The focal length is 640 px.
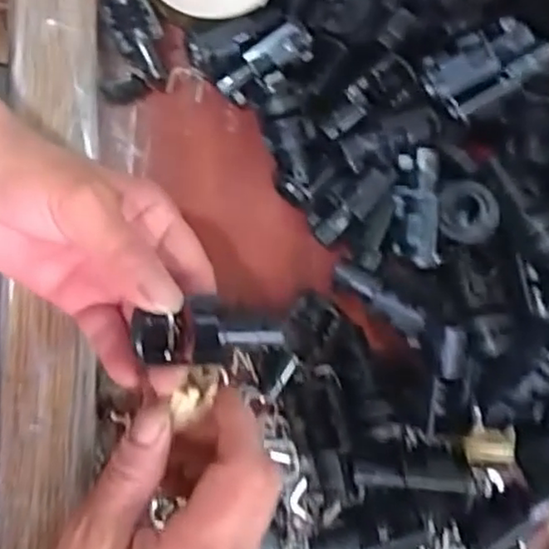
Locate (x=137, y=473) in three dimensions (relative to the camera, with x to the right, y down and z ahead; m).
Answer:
(-0.051, 0.069, 0.238)

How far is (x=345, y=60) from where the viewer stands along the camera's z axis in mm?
326

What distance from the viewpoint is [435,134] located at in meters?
0.33

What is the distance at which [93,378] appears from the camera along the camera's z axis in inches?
11.90

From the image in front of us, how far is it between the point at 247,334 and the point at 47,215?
8.6 cm

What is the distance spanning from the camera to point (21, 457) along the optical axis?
0.30m

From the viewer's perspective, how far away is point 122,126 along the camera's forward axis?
32.9 cm

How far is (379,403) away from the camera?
0.32 m

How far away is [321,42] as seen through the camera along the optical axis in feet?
1.08

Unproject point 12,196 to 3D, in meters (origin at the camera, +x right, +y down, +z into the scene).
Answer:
(-0.102, -0.031, 0.235)

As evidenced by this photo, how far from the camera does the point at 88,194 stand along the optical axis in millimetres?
226

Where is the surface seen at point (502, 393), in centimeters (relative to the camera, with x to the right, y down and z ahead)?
(9.9, 4.9, 31.9)

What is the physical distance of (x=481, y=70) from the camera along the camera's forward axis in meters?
0.32
